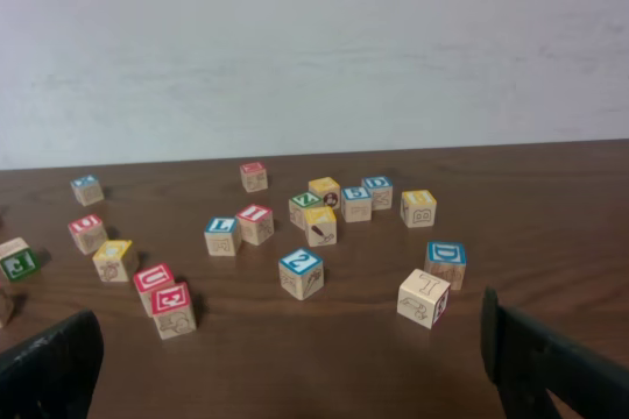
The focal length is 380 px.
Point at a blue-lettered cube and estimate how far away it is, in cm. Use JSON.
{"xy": [446, 254], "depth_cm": 33.2}
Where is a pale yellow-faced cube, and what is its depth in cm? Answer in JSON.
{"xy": [417, 199], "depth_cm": 42.2}
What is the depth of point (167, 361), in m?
0.294
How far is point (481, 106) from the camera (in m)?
0.577
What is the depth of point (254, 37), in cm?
53.6
